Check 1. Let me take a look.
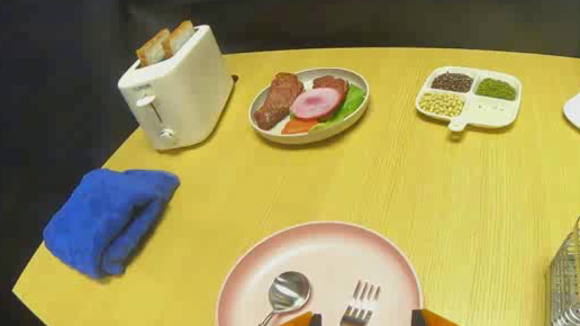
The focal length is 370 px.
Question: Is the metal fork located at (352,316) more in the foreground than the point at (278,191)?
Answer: Yep

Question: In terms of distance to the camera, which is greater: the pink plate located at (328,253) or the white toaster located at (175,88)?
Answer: The white toaster

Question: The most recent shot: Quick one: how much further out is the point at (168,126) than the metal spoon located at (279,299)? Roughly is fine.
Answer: 23 centimetres

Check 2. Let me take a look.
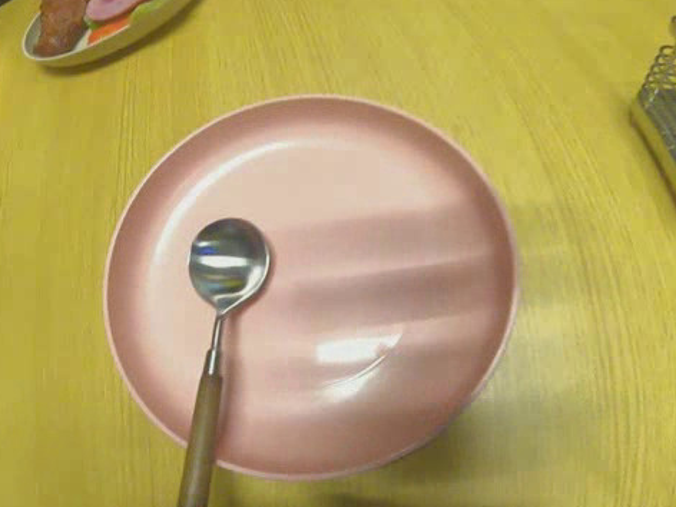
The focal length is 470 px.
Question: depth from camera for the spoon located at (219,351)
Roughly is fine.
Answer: 21 centimetres

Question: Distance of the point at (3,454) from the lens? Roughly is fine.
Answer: 22 centimetres

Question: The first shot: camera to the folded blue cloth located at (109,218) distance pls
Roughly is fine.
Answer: 43 centimetres

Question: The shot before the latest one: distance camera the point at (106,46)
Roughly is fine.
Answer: 88 centimetres

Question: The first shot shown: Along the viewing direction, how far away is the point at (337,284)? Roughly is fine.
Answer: 34 centimetres

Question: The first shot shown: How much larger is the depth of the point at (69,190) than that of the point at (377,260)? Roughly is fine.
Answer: 49 centimetres

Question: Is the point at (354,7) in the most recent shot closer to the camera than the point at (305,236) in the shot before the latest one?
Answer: Yep

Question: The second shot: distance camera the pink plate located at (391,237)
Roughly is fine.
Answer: 23 centimetres

